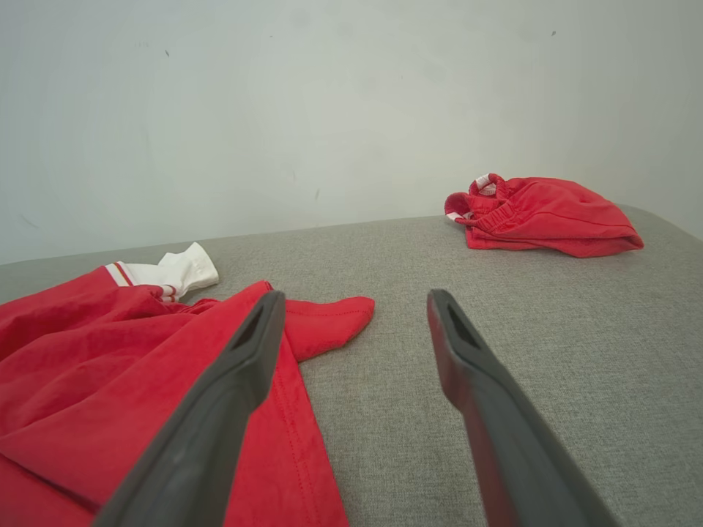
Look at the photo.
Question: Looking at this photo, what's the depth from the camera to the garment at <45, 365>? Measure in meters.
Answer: 0.266 m

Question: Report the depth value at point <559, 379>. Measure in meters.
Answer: 0.209 m

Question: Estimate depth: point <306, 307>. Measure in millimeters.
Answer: 289 mm

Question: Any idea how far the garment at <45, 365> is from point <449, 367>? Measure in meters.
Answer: 0.310 m

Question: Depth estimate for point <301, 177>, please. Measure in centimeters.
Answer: 59.8 cm

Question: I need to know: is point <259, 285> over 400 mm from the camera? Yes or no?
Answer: No

